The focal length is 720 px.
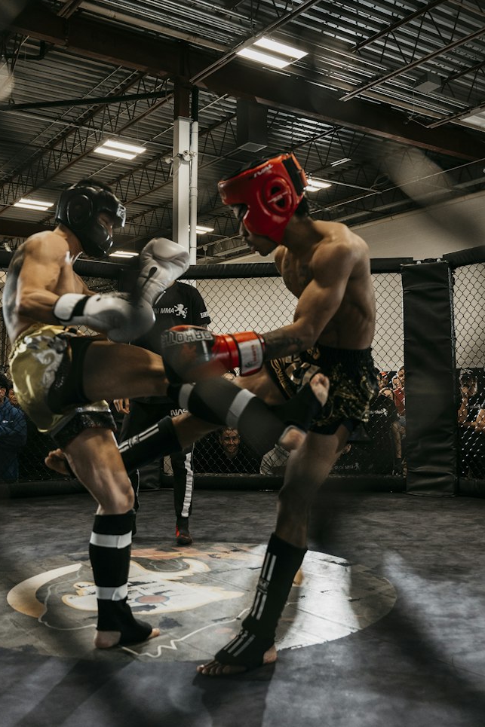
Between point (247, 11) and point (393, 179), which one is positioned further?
point (393, 179)

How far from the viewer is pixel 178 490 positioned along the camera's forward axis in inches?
138

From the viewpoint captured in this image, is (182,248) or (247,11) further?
(247,11)

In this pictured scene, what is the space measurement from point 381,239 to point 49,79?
601cm

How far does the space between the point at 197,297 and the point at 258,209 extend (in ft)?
6.18

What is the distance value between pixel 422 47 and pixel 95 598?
6.90 m

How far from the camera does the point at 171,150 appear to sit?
10.9 m

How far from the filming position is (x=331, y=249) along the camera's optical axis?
6.52 ft

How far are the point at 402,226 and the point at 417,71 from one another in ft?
13.0

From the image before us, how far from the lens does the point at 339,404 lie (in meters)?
2.17

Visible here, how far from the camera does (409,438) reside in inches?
196

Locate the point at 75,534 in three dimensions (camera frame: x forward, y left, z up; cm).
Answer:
(369, 82, -84)

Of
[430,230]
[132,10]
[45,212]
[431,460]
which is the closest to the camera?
[431,460]

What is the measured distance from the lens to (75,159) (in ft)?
35.3

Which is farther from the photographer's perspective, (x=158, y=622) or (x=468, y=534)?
(x=468, y=534)

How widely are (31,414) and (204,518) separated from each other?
2200 millimetres

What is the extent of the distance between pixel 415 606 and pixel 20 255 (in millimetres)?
1707

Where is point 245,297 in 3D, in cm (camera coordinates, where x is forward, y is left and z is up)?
(1269, -6, 117)

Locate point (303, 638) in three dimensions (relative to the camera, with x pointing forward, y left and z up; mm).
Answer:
(2119, -179, -788)

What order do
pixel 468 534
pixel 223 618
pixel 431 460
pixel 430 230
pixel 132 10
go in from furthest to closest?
pixel 430 230
pixel 132 10
pixel 431 460
pixel 468 534
pixel 223 618

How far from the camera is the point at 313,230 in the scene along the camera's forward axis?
2180 millimetres

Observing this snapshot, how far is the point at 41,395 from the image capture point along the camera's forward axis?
2021 mm

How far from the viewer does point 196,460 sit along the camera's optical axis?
5530mm
